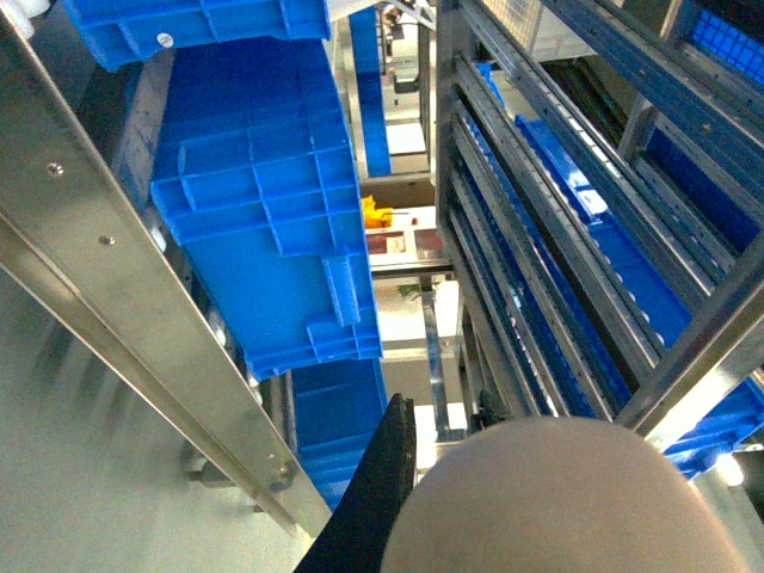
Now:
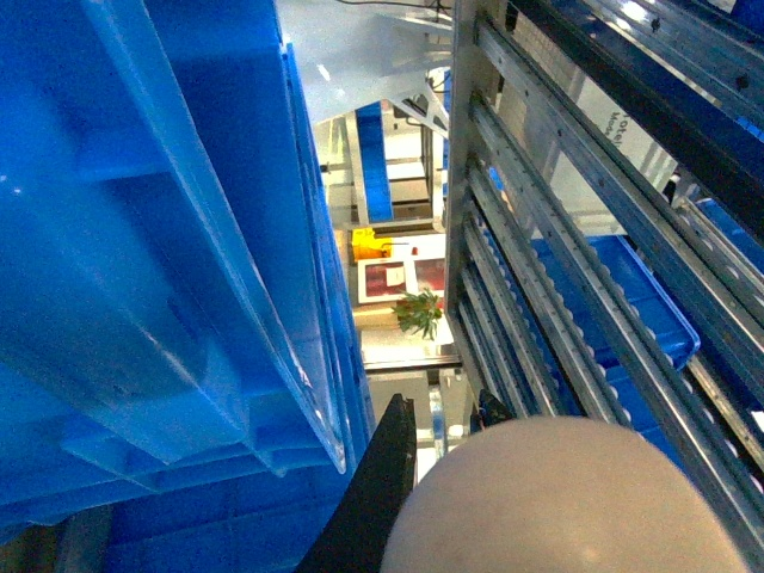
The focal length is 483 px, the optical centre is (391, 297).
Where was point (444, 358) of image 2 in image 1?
[436, 261]
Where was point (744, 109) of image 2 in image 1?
out of view
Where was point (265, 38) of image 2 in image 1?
out of view
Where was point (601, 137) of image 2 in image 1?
out of view
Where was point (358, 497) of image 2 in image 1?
on the gripper
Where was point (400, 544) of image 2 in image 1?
on the gripper
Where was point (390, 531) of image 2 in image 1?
on the gripper
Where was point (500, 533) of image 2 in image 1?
on the gripper
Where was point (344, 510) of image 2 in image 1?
on the gripper
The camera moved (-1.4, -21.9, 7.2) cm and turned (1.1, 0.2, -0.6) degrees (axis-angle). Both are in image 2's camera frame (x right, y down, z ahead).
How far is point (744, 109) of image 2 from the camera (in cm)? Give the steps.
In image 1: out of view, so can't triangulate
Depth: about 33.5 cm
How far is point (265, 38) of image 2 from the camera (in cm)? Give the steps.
In image 1: out of view, so can't triangulate
Depth: about 48.2 cm
